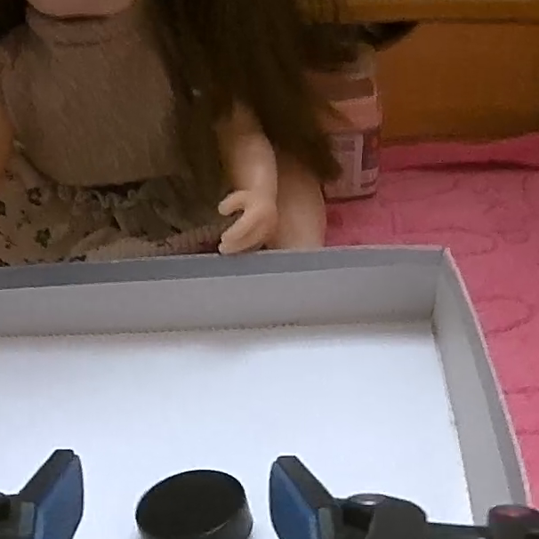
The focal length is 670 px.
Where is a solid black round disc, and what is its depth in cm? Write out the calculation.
Location: (192, 520)
Endpoints: (136, 518), (251, 518)
Size in the image = 251 - 136 = 115 px
Physical size ≈ 3.4 cm
Depth = focal length × physical size / size in the image = 670 × 3.4 / 115 = 19.8 cm
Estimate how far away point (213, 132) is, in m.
0.27
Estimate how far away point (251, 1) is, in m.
0.25
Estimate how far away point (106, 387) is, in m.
0.25
